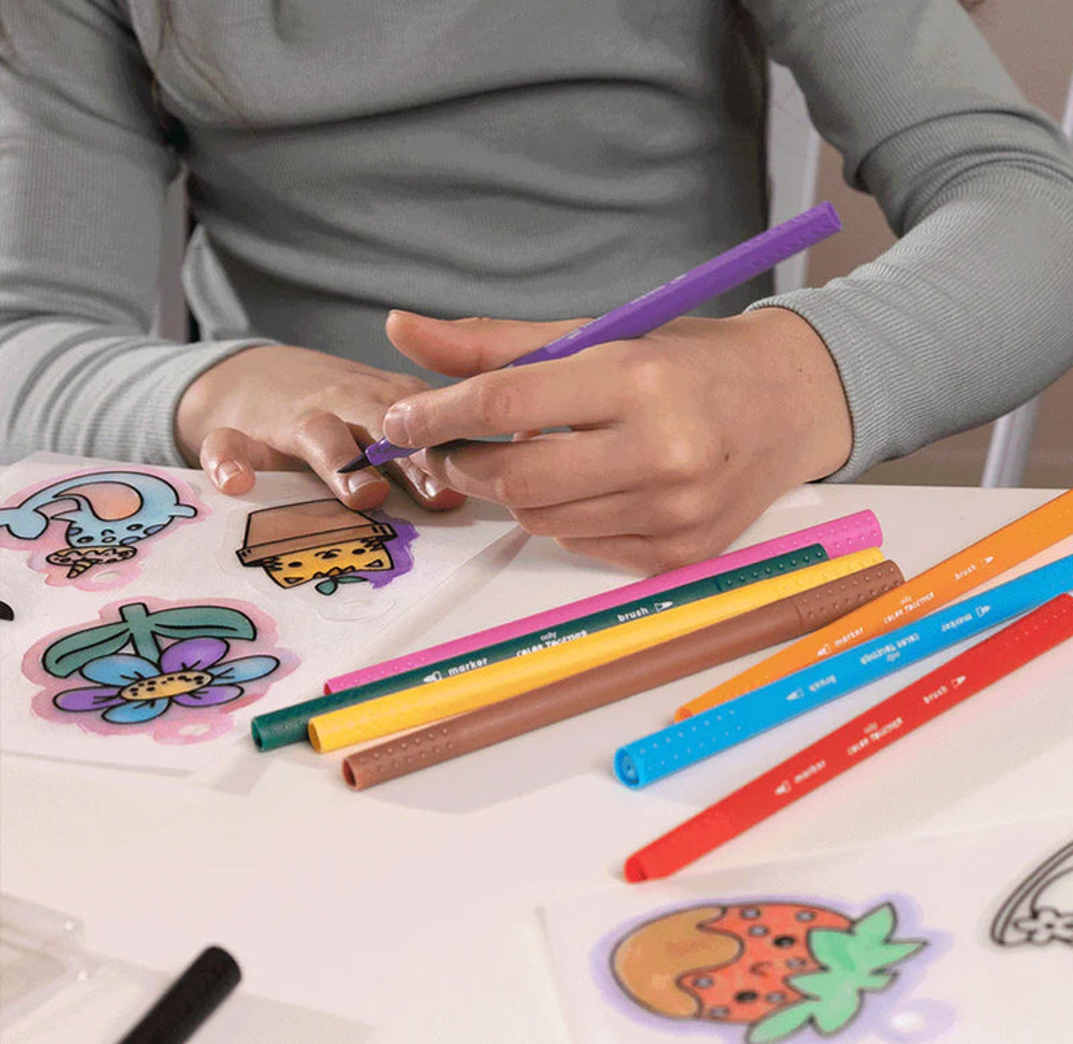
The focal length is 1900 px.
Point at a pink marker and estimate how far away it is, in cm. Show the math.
Position in the image: (824, 536)
Edges: (325, 685), (876, 519)
Span in the image = sqrt((876 - 325)**2 + (685 - 519)**2) = 575 px
Real span ~ 16.4 cm
Depth = focal length * real span / span in the image = 1900 * 16.4 / 575 = 54.2 cm
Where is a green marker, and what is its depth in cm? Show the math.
Position in the image: (523, 644)
Edges: (254, 733), (825, 552)
Span in the image = sqrt((825 - 254)**2 + (733 - 552)**2) = 599 px
Real span ~ 15.7 cm
Depth = focal length * real span / span in the image = 1900 * 15.7 / 599 = 49.8 cm
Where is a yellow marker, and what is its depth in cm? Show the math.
Position in the image: (562, 660)
Edges: (313, 741), (880, 556)
Span in the image = sqrt((880 - 313)**2 + (741 - 556)**2) = 596 px
Real span ~ 15.4 cm
Depth = focal length * real span / span in the image = 1900 * 15.4 / 596 = 49.1 cm
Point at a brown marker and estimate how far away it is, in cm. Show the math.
Position in the image: (617, 678)
Edges: (344, 774), (903, 577)
Span in the image = sqrt((903 - 344)**2 + (774 - 577)**2) = 593 px
Real span ~ 15.4 cm
Depth = focal length * real span / span in the image = 1900 * 15.4 / 593 = 49.3 cm
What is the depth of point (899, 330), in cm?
64.1
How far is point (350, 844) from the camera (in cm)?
44.5
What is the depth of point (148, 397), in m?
0.68
